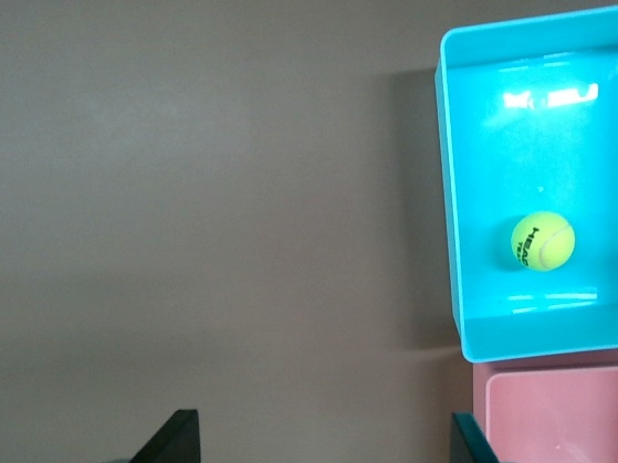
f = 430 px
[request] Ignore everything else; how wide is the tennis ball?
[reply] 6.4 centimetres
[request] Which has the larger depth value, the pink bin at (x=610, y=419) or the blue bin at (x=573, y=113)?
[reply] the pink bin
